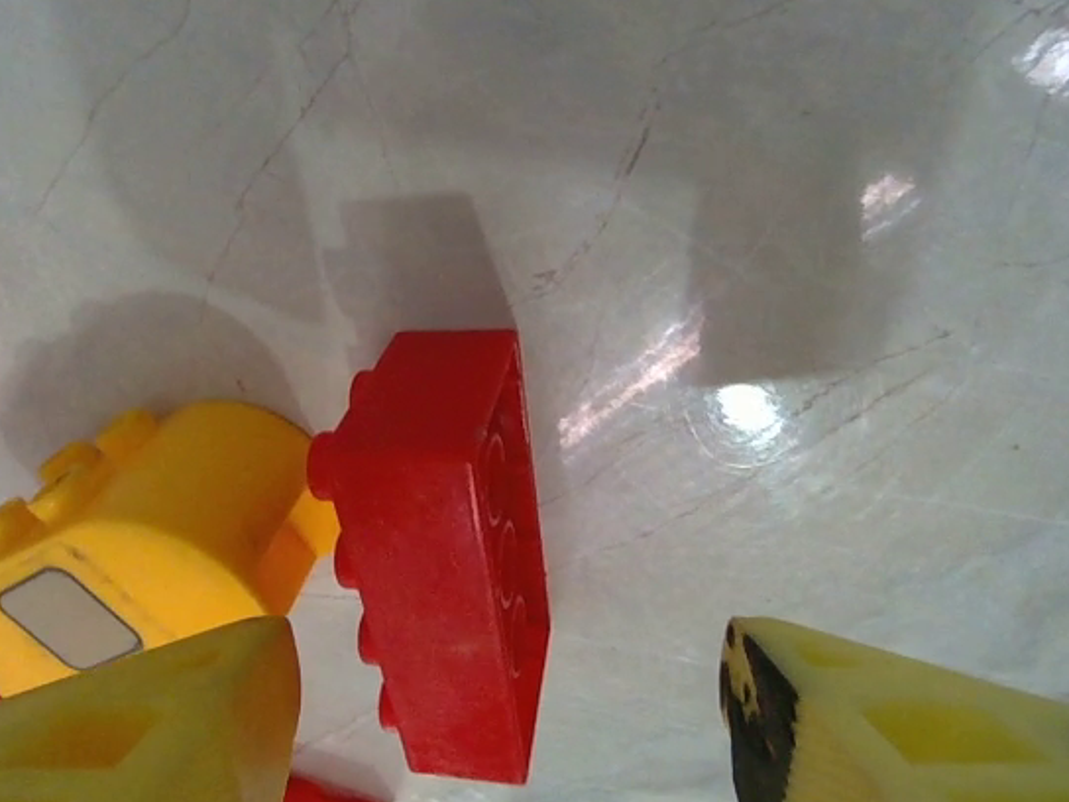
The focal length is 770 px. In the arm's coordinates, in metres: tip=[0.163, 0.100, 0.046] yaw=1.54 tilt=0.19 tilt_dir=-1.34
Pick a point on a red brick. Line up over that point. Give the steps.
Red brick: pixel (445, 561)
Going straight down, the gripper lands at: (525, 579)
Gap right in the image ≈ -0.009 m
Gap up in the image ≈ 0.007 m
Image right, in the arm's axes = (cos(yaw), sin(yaw)) = (cos(1.54), sin(1.54)) = (0.031, 1.000)
Image up, in the arm's axes = (-sin(yaw), cos(yaw)) = (-1.000, 0.031)
Move = gap right × image right + gap up × image up = -0.009 × (0.031, 1.000) + 0.007 × (-1.000, 0.031) = (-0.007, -0.009) m
New position = tip + move = (0.163, 0.100) + (-0.007, -0.009) = (0.156, 0.091) m
Distance to move = √((-0.007)² + (-0.009)²) = 0.011 m
Lined up already (within 0.02 m)? 0.011 < 0.02, so yes
